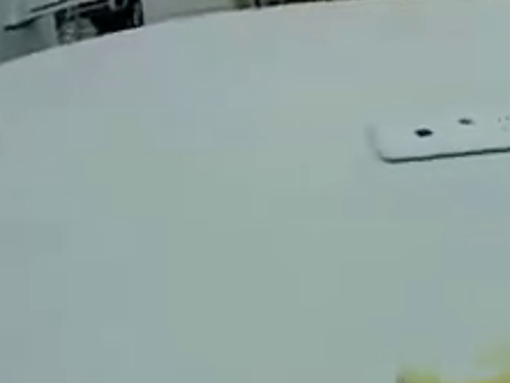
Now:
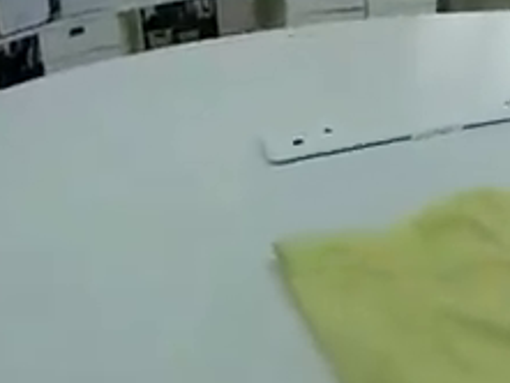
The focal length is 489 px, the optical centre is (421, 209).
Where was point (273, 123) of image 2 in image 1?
[389, 107]
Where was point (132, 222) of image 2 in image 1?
[175, 226]
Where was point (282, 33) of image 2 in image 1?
[400, 1]
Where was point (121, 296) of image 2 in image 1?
[131, 347]
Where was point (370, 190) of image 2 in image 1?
out of view
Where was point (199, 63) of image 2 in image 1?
[309, 28]
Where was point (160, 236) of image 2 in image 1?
[206, 255]
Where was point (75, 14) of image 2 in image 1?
out of view
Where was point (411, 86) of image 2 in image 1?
out of view
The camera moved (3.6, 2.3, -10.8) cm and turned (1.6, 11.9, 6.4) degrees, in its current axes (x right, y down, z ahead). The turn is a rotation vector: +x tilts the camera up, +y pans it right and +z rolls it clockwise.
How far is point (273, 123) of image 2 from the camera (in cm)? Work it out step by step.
In image 1: (389, 107)
Lens distortion: too large to triangulate
Depth by eye ≈ 46.9 cm
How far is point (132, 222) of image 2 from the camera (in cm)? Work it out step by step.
In image 1: (175, 226)
Lens distortion: too large to triangulate
Depth by eye ≈ 31.2 cm
